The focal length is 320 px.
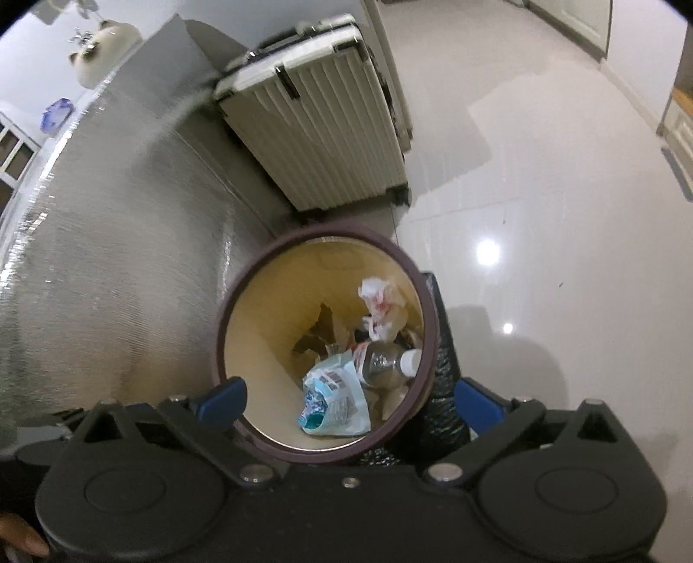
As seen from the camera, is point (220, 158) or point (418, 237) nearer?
point (220, 158)

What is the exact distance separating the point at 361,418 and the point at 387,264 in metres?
0.194

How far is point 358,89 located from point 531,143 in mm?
660

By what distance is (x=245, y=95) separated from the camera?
1.775 feet

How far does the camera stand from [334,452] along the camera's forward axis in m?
0.261

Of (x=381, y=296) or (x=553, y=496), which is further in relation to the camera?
(x=381, y=296)

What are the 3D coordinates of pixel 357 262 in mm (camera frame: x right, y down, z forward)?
(4, -45, 378)

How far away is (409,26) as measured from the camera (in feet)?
4.432

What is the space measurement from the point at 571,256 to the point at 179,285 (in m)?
0.898

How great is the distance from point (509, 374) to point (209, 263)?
0.681 m

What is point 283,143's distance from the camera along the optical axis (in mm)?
687

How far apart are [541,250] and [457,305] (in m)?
0.283

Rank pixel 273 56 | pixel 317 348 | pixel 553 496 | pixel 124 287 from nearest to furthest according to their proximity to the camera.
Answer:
pixel 553 496, pixel 124 287, pixel 317 348, pixel 273 56

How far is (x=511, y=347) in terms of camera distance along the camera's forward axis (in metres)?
0.702

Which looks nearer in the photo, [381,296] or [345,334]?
[381,296]

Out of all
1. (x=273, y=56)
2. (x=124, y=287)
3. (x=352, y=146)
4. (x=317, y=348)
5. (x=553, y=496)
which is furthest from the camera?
(x=352, y=146)

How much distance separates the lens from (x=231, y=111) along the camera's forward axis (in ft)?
1.879

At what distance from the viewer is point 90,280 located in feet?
0.912

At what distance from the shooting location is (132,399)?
30.6cm

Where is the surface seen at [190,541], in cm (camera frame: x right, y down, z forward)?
(-2.5, 3.7, 3.4)

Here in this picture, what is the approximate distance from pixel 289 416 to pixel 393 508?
37.0 cm

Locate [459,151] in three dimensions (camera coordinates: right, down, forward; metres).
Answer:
(0.346, -0.487, 0.934)

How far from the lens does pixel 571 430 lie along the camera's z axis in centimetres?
6.4
